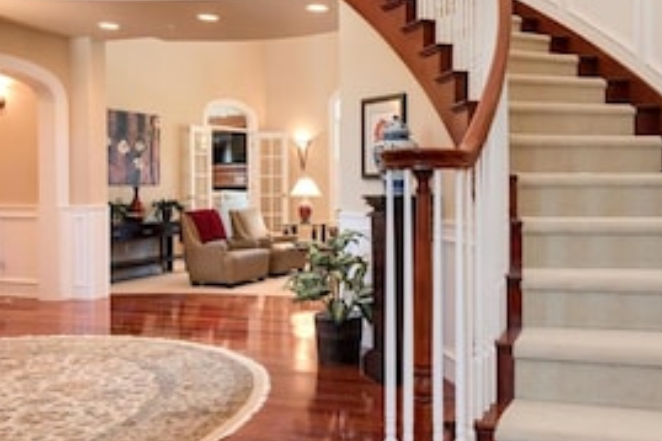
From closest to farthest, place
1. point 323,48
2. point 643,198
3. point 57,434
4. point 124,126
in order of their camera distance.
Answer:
point 643,198 < point 57,434 < point 124,126 < point 323,48

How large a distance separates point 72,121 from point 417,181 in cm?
626

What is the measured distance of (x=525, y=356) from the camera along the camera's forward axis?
2135 millimetres

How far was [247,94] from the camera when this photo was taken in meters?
11.8

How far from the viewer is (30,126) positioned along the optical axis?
25.6 feet

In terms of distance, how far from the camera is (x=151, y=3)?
5612 mm

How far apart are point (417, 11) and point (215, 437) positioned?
8.58 ft

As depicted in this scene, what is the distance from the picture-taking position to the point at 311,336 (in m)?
5.23

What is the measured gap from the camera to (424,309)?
194cm

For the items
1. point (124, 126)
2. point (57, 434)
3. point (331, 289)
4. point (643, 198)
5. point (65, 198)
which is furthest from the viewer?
point (124, 126)

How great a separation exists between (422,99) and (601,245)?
7.07ft

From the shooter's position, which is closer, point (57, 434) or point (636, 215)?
point (636, 215)

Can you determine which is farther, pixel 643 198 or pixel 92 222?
pixel 92 222

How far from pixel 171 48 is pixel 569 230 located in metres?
8.95

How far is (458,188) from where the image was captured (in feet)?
6.48

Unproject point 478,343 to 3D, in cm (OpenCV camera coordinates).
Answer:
(48, 39, 205)

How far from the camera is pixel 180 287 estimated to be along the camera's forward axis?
325 inches

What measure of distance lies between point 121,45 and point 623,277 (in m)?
8.69

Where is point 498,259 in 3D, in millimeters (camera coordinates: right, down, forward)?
(603, 137, 2263)

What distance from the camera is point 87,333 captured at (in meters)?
5.62

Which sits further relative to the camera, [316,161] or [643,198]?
[316,161]

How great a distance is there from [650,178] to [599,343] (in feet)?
3.38

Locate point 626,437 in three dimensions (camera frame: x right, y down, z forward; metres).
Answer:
(0.85, 0.62, 1.80)
